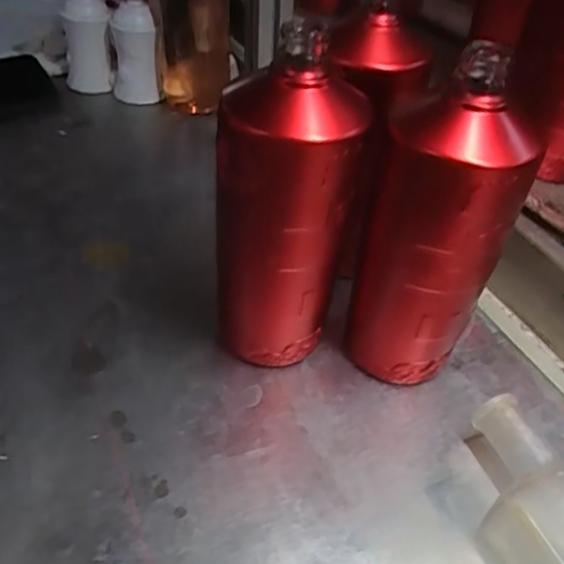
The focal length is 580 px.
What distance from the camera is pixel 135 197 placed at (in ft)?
1.782

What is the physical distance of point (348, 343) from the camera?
0.408 meters

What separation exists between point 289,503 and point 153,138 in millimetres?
493

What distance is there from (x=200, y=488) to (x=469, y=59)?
27.7 centimetres

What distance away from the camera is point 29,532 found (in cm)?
30.6

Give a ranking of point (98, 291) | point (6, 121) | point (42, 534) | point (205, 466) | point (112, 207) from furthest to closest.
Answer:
point (6, 121), point (112, 207), point (98, 291), point (205, 466), point (42, 534)

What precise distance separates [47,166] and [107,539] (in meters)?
0.390

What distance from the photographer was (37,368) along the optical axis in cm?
38.7

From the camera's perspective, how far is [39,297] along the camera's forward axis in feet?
1.400

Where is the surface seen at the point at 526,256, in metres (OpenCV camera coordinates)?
(0.206, -0.022, 0.490)

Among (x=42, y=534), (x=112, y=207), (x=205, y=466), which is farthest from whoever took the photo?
(x=112, y=207)

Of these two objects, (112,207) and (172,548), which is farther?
(112,207)

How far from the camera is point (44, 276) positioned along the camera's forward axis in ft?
1.473

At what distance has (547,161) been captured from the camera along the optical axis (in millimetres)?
569

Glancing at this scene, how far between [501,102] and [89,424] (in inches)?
11.80

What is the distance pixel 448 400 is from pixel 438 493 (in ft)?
0.235

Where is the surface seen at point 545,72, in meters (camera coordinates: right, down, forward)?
(0.271, -0.215, 0.595)

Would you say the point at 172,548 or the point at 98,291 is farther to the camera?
the point at 98,291

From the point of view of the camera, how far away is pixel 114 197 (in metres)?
0.540

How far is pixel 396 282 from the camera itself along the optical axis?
35.3 cm

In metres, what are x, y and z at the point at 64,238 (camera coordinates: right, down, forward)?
(-0.183, -0.037, 0.490)

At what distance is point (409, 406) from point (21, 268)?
314 mm

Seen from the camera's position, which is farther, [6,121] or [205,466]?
[6,121]
